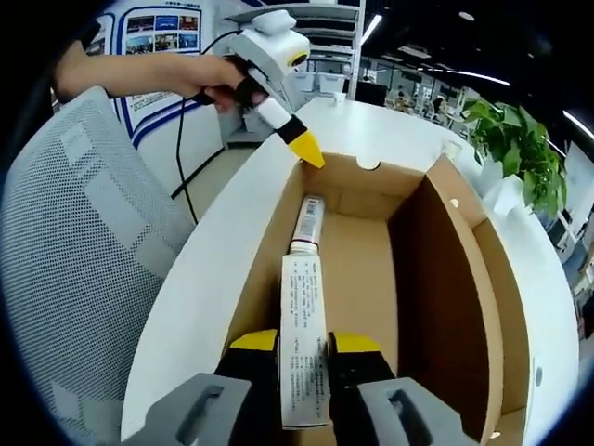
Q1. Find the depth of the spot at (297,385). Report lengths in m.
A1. 0.082

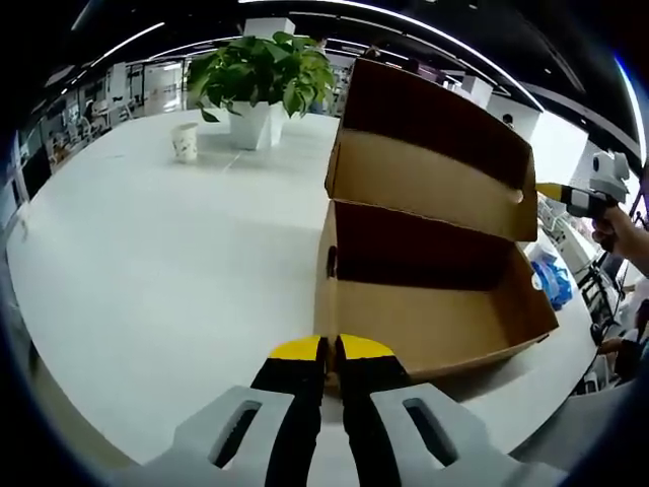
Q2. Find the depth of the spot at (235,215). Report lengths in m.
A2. 0.296

